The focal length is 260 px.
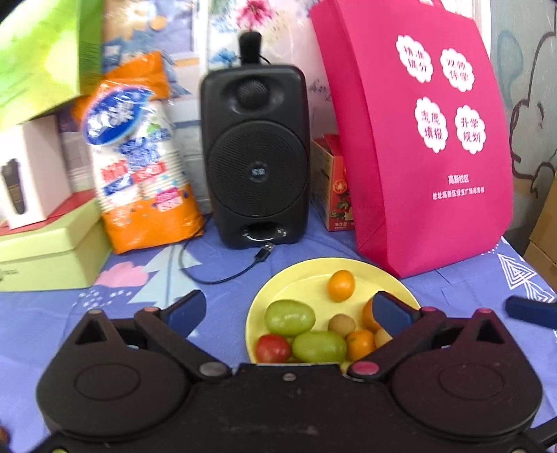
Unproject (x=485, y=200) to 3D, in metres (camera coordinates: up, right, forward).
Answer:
(0.046, 0.308, 0.316)

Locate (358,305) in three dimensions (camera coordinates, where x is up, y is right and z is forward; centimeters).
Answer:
(-8.5, 7.9, 27.5)

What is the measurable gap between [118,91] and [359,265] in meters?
0.386

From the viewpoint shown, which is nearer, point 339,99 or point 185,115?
point 339,99

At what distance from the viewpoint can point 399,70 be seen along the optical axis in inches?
10.08

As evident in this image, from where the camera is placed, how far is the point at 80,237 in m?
0.257

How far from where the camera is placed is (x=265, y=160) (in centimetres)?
28.9

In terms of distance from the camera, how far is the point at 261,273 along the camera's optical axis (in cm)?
31.8

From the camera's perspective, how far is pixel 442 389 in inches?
1.77

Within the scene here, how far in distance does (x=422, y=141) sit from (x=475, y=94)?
0.172m

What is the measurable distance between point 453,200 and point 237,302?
307 millimetres

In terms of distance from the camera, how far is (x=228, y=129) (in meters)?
0.267

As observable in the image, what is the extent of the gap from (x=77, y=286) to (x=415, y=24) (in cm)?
61.2

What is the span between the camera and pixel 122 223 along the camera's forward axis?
0.308m

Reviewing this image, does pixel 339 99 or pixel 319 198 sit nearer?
pixel 339 99

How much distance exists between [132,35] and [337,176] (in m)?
0.382

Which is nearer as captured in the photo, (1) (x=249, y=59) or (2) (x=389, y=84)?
(2) (x=389, y=84)

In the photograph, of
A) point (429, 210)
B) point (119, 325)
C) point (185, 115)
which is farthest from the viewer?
point (185, 115)

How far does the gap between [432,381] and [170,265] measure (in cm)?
33.4

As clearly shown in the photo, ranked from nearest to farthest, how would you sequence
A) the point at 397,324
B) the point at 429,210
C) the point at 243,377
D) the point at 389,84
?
the point at 243,377
the point at 397,324
the point at 389,84
the point at 429,210

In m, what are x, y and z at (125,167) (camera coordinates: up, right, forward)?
(0.084, -0.219, 0.292)

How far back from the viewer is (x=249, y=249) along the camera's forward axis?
354 millimetres

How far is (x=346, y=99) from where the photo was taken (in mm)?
278
